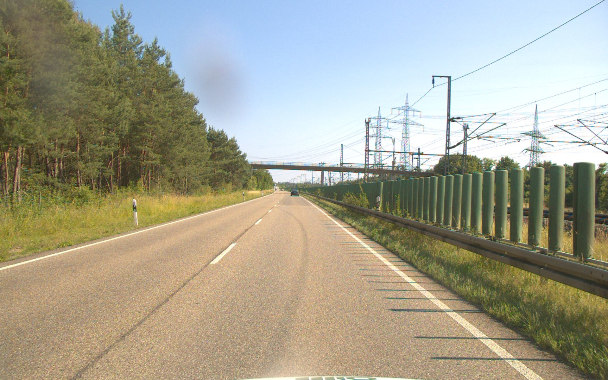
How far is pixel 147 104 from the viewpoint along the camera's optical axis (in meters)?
43.5

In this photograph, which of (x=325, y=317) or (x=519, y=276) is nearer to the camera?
(x=325, y=317)

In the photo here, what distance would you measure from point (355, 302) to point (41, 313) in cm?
400

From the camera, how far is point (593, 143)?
4306cm

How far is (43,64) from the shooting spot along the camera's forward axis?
2061 cm

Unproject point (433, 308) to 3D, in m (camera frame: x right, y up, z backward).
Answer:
(1.64, -1.53, -6.76)

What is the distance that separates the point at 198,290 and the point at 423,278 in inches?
155

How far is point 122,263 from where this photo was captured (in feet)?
34.5

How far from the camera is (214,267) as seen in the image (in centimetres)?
1009

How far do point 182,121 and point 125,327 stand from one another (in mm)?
40329

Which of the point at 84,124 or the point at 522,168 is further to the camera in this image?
the point at 84,124

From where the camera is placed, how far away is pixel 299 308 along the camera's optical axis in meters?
6.62

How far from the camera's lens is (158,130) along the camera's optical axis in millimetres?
39036

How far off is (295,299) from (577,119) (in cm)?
4312

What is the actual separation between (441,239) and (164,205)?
23.4m

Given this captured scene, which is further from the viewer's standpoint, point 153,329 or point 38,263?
point 38,263

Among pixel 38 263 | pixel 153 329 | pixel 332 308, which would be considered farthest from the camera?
pixel 38 263

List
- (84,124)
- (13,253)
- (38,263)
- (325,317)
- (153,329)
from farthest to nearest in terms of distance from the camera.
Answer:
(84,124), (13,253), (38,263), (325,317), (153,329)

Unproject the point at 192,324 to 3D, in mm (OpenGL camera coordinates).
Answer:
(-1330, -1500, -5845)

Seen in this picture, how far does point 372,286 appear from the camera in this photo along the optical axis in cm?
831

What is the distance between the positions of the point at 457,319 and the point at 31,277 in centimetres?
705

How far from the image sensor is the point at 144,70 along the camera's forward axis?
42.7m

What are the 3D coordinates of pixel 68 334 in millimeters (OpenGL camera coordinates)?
(-2543, -1484, -5404)
